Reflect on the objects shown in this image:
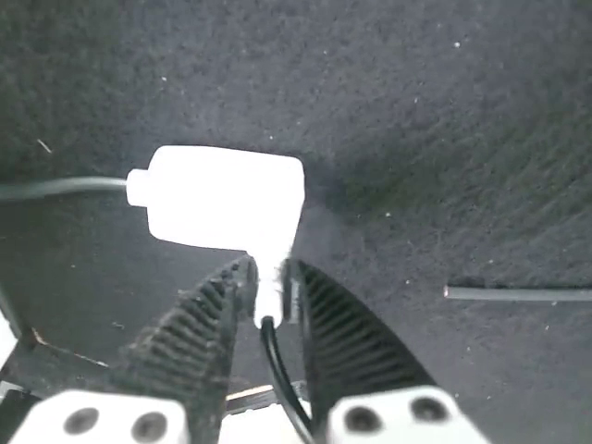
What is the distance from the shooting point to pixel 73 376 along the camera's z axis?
8.67 inches

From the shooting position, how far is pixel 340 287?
0.12 meters

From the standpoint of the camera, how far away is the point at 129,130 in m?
0.14

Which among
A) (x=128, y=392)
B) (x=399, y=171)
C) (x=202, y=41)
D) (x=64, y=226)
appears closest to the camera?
(x=128, y=392)

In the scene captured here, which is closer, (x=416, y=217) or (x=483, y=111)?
(x=483, y=111)

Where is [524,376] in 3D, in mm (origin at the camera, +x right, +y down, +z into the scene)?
(117, 80, 210)

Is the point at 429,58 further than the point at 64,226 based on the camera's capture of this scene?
No

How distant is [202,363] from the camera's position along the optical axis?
8.9cm

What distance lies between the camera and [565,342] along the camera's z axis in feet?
0.64

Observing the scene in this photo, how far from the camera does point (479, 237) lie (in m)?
0.16

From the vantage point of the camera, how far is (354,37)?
117mm

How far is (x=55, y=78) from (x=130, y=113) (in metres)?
0.02

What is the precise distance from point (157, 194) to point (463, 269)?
120mm

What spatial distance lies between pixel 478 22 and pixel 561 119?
4.3cm

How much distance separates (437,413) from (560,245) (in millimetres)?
115

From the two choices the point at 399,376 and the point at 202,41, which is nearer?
the point at 399,376

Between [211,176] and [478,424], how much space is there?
213mm

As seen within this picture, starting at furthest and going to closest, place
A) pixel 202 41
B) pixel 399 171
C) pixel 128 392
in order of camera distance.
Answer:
pixel 399 171 > pixel 202 41 > pixel 128 392

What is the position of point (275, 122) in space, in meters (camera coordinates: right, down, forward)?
(-0.005, -0.030, 0.134)

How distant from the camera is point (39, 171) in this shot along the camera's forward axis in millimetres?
149

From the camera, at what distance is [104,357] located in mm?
215

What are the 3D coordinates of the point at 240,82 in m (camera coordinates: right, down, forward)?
(-0.015, -0.040, 0.126)

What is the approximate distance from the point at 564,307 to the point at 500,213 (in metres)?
0.07
